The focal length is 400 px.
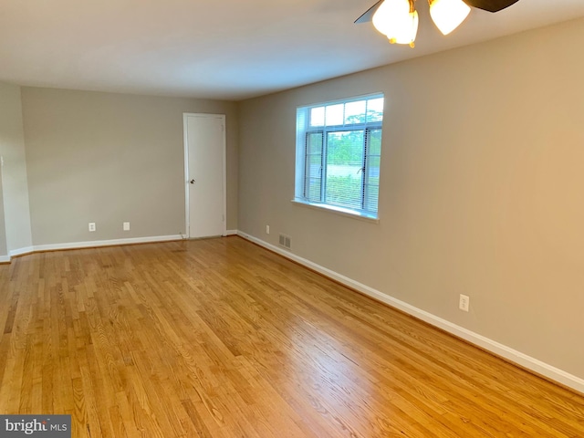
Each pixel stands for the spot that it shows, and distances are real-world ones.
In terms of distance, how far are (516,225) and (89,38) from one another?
10.9 feet

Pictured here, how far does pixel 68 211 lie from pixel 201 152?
2.12m

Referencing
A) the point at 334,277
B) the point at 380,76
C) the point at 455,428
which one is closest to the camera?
the point at 455,428

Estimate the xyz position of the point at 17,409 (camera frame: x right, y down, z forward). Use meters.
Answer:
(-1.51, 1.05, 2.21)

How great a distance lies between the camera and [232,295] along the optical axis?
4.07 metres

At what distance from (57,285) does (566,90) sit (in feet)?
15.7

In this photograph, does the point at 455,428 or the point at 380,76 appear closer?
the point at 455,428

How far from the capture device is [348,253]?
14.2 ft

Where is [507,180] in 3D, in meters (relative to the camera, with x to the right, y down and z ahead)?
(1.50, -0.27, 2.79)

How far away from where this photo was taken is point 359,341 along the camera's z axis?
311 cm

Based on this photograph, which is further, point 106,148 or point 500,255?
point 106,148

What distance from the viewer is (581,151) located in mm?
2395

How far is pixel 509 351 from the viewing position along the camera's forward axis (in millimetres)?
2832

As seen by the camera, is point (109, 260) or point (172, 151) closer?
point (109, 260)

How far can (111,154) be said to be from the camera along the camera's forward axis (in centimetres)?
588

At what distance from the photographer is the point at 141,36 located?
2.87m

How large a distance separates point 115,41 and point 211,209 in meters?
3.91

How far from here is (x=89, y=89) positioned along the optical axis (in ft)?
18.1

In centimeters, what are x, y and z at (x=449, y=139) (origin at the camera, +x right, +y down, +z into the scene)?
(125, -63, 317)

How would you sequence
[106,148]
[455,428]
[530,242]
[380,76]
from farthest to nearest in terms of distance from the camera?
[106,148] > [380,76] > [530,242] > [455,428]

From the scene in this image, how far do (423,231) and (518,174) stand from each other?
0.92m

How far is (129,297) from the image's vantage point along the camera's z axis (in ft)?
13.0

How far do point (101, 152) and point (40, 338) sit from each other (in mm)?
3419
